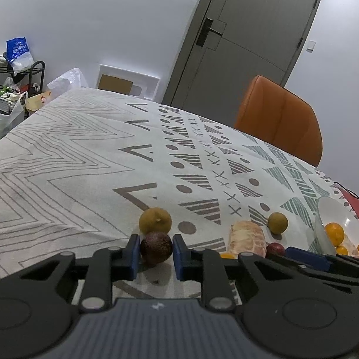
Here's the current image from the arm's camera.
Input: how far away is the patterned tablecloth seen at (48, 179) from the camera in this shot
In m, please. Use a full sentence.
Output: The distance between the lens and the patterned tablecloth seen at (48, 179) is 0.180 m.
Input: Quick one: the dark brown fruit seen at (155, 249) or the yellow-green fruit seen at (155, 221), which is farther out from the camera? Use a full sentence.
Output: Of the yellow-green fruit seen at (155, 221) and the dark brown fruit seen at (155, 249), the camera is farther from the yellow-green fruit.
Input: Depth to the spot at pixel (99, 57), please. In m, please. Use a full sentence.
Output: The camera is separated from the spot at pixel (99, 57) by 1.365 m.
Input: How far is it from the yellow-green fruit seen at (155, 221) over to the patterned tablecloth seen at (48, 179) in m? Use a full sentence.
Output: The real-world distance between the yellow-green fruit seen at (155, 221) and the patterned tablecloth seen at (48, 179) is approximately 0.110 m.
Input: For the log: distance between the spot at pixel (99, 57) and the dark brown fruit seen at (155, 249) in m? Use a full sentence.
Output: The 3D distance between the spot at pixel (99, 57) and the dark brown fruit seen at (155, 249) comes to 1.660 m.
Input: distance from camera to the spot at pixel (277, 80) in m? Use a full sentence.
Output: Looking through the camera, the spot at pixel (277, 80) is about 1.560 m away.
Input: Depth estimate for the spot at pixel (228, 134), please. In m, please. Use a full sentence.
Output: From where the picture was taken, the spot at pixel (228, 134) is about 0.453 m away.
